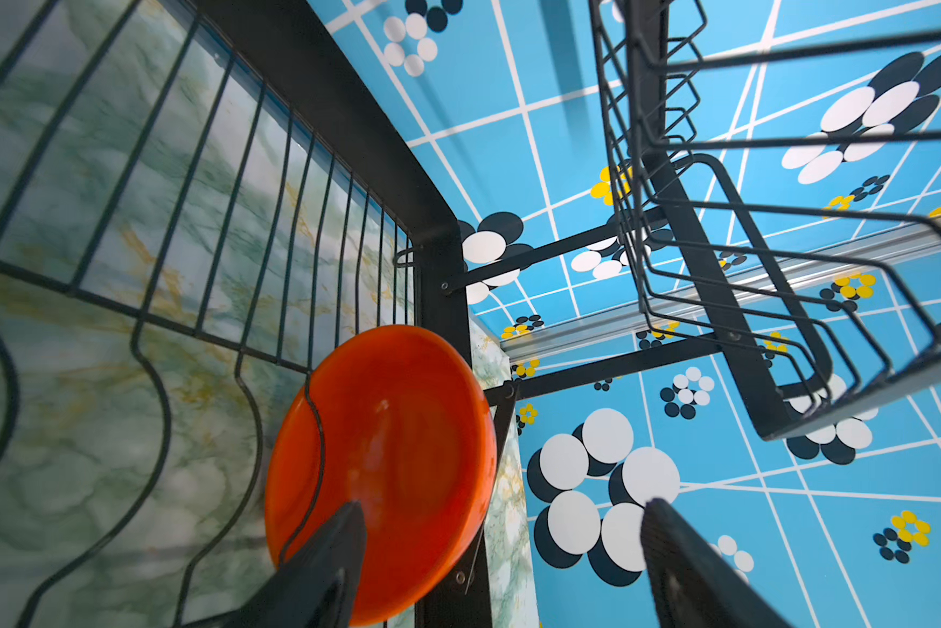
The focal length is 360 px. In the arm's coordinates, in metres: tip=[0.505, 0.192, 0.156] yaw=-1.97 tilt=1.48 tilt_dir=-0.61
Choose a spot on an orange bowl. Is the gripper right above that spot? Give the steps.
Orange bowl: at (399, 398)
Spot straight below the gripper: (154, 584)
Error right in the picture ≈ 0.032 m
Error up in the picture ≈ 0.081 m
Picture right, in the arm's axes = (cos(yaw), sin(yaw)) = (cos(-1.97), sin(-1.97)) = (-0.389, -0.921)
Picture up, in the arm's axes = (-sin(yaw), cos(yaw)) = (0.921, -0.389)
Move = error right · picture right + error up · picture up = 0.032 · (-0.389, -0.921) + 0.081 · (0.921, -0.389) = (0.062, -0.061) m
Goal = tip + move = (0.505, 0.192) + (0.062, -0.061) = (0.567, 0.131) m
Length of the move = √(0.062² + (-0.061)²) = 0.087 m
Lined up (within 0.02 m)? 0.087 ≥ 0.02, so no
